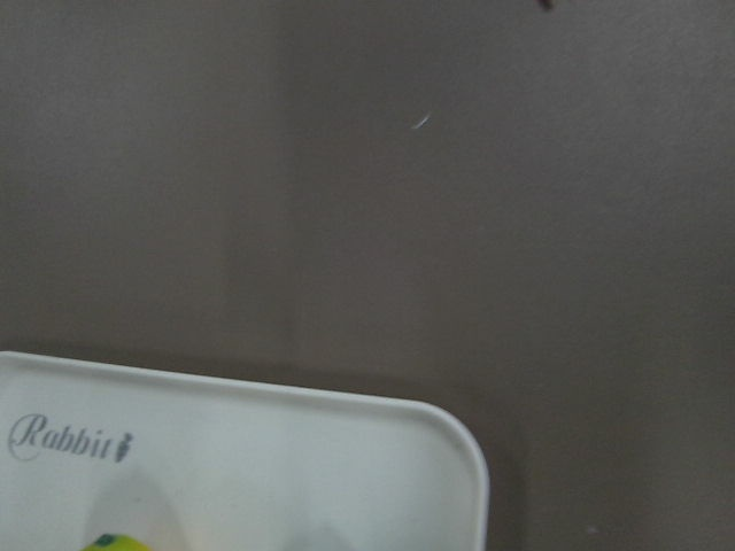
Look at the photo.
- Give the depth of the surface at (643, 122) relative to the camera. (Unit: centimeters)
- 23.2 cm.
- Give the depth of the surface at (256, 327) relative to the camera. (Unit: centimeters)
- 27.5 cm.
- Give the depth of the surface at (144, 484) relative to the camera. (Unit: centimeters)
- 28.1 cm.
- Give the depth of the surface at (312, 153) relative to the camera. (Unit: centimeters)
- 27.6 cm.
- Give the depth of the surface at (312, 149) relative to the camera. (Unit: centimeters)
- 27.6 cm.
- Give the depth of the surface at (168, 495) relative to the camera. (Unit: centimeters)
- 27.7 cm.
